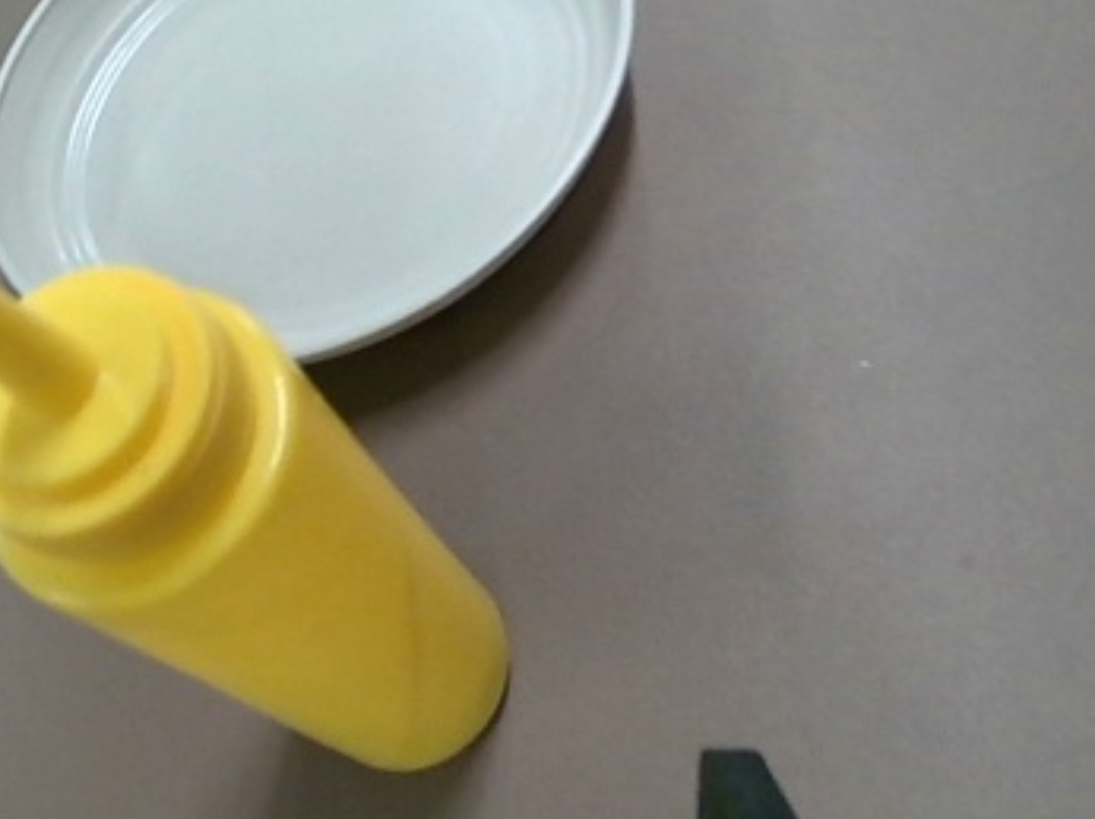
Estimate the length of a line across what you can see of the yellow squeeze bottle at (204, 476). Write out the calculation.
Physical size ~ 4.4 cm
Edges: (121, 641), (274, 342)
Size in the image = sqrt((274 - 121)**2 + (641 - 342)**2) = 336 px
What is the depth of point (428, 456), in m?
0.301
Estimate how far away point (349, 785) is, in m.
0.269
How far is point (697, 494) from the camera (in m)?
0.278
